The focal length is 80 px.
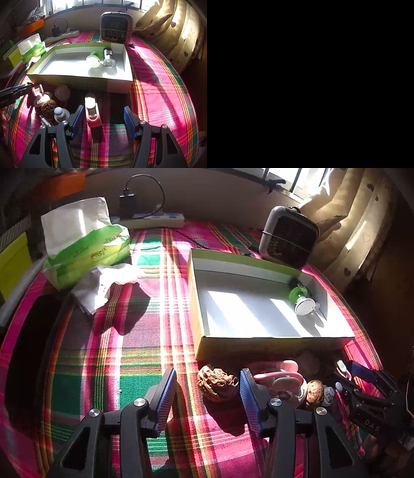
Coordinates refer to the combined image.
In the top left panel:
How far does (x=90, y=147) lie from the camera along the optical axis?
0.285 ft

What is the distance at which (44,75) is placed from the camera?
0.122m

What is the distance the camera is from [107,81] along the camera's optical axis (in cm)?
11.9

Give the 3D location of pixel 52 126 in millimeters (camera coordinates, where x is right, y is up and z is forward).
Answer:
(-56, -45, 68)

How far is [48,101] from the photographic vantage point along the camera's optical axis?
0.336 feet

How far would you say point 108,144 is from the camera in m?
0.090

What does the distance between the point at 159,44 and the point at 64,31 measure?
792 mm

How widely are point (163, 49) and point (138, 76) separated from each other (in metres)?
0.571

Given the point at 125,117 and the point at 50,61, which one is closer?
the point at 125,117

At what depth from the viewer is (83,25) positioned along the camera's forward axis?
449mm

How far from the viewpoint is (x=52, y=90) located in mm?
146

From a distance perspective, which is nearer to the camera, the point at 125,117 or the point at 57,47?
the point at 125,117

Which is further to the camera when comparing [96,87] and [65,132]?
[96,87]

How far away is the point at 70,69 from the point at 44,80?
69 millimetres

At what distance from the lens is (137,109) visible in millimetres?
121

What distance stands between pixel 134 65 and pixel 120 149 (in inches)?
7.46

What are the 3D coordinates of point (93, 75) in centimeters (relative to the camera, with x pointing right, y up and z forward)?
(-2.0, 2.4, 16.8)
